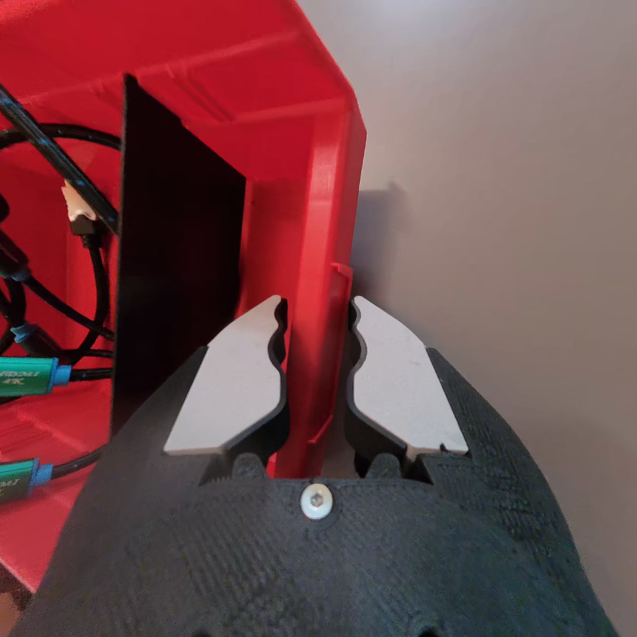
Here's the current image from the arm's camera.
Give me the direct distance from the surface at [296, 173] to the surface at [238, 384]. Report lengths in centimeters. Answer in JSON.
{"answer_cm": 12.2}

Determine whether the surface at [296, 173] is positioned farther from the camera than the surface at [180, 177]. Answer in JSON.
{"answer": true}

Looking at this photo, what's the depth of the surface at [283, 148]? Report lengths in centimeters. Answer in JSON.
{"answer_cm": 12.8}

